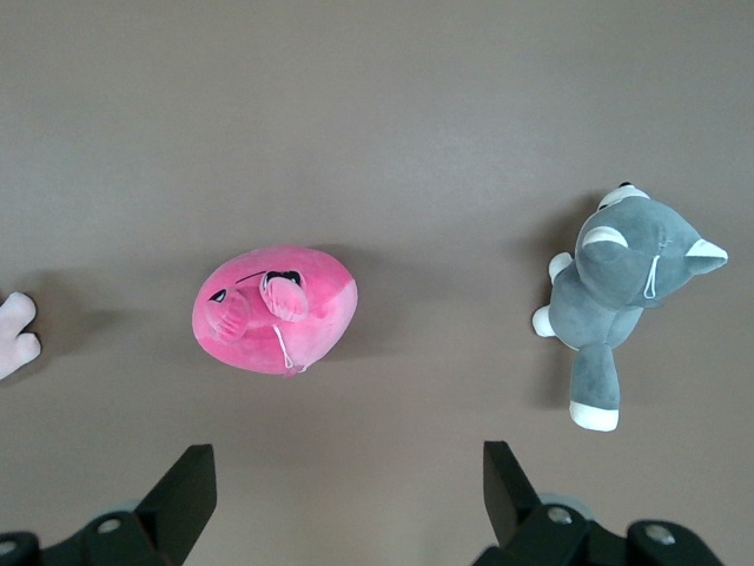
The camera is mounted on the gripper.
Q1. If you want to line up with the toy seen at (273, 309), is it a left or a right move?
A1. The answer is left.

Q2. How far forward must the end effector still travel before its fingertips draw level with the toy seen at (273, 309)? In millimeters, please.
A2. About 259 millimeters along the axis.

